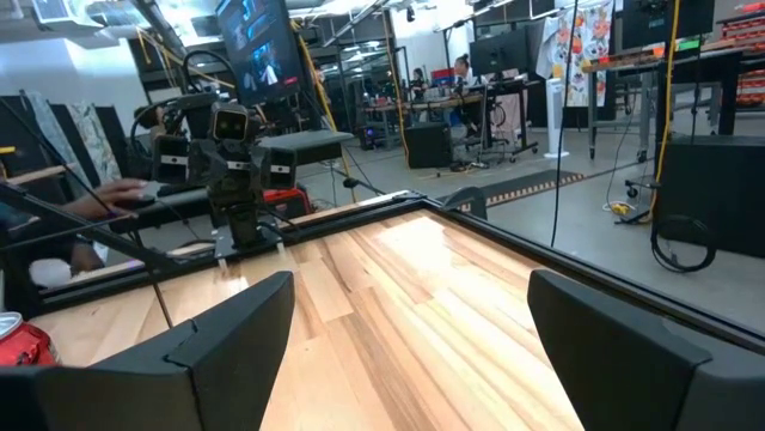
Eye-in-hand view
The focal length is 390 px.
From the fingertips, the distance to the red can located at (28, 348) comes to 22.5 centimetres.
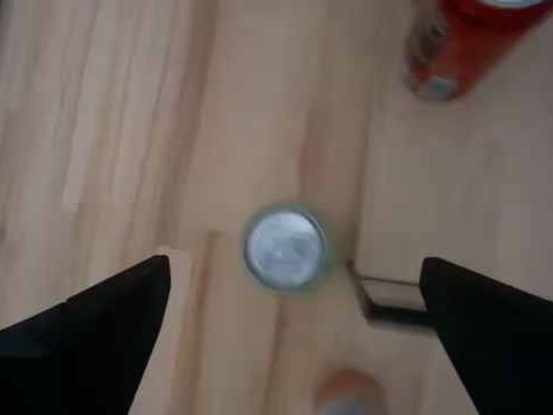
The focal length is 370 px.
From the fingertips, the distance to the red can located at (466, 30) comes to 17.6 centimetres.
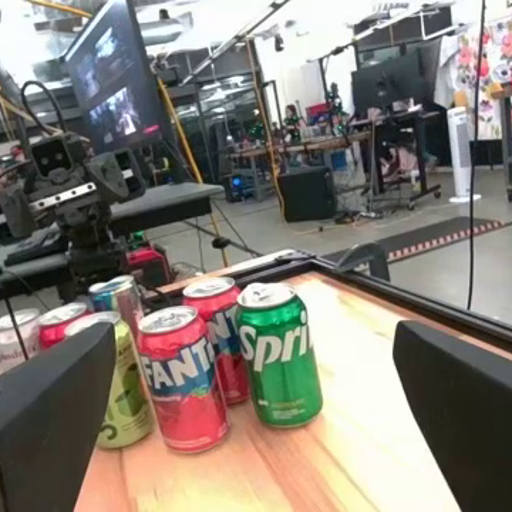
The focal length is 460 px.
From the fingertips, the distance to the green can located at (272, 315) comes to 27.9 centimetres.
